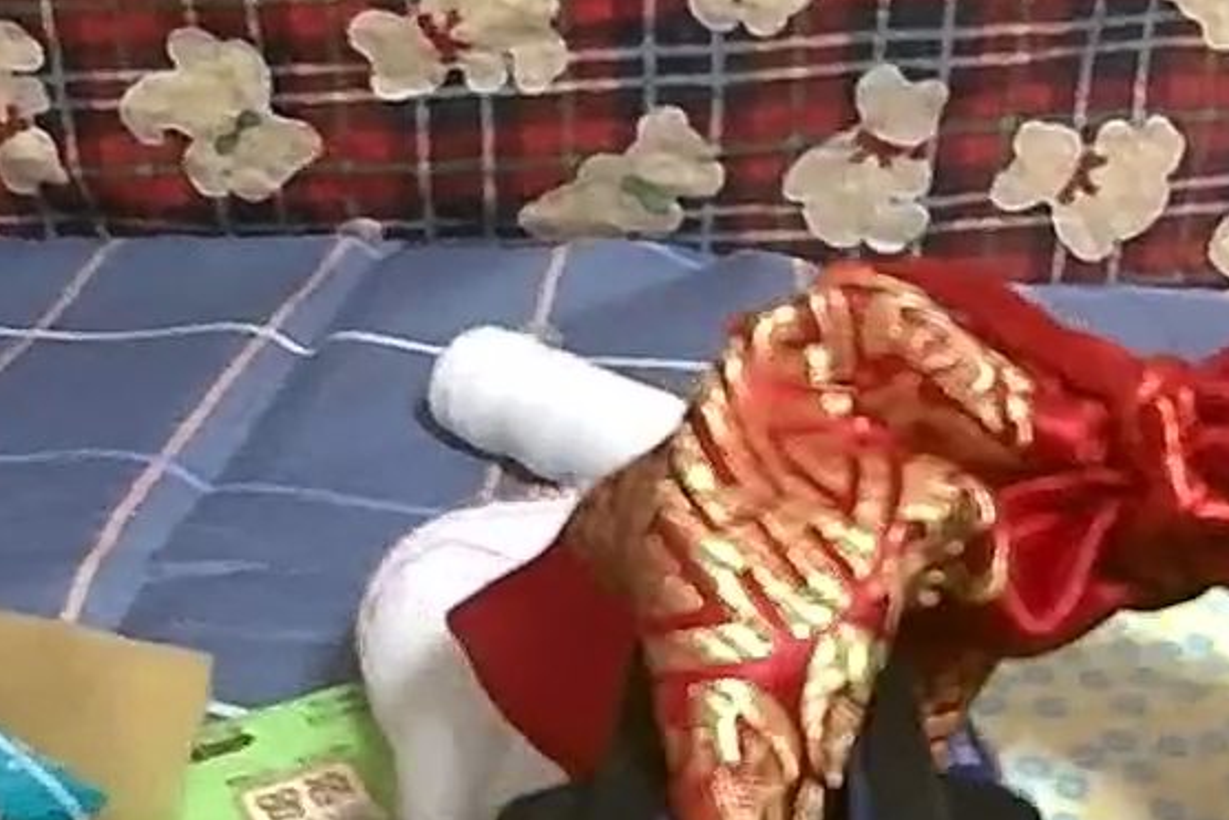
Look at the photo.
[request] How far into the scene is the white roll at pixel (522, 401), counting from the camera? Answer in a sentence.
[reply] From the lens, the white roll at pixel (522, 401) is about 35.4 cm away.
